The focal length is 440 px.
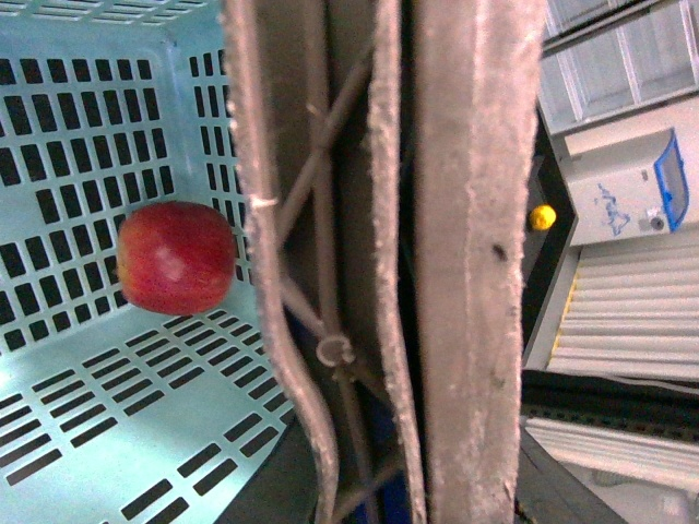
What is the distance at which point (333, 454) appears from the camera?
6.0 cm

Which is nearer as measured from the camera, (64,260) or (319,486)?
(319,486)

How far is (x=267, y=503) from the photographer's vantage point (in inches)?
2.22

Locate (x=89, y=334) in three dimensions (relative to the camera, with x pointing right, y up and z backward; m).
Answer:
(-0.103, -0.027, -0.172)

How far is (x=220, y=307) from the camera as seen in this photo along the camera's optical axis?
0.196m

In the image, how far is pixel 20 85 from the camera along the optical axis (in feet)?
0.487

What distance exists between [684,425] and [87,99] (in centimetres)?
79.0

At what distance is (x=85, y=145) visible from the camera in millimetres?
158

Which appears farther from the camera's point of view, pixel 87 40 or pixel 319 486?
pixel 87 40

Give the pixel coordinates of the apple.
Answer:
(177, 259)

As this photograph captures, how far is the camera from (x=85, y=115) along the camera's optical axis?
0.518 feet

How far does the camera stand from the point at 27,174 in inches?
5.74

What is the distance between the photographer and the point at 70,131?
0.506 feet

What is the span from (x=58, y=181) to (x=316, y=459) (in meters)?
0.145

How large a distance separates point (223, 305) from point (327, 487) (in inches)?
5.84

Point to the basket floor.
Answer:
[120, 399]

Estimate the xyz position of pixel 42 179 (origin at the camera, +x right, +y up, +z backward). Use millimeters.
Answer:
(-106, 30, -149)
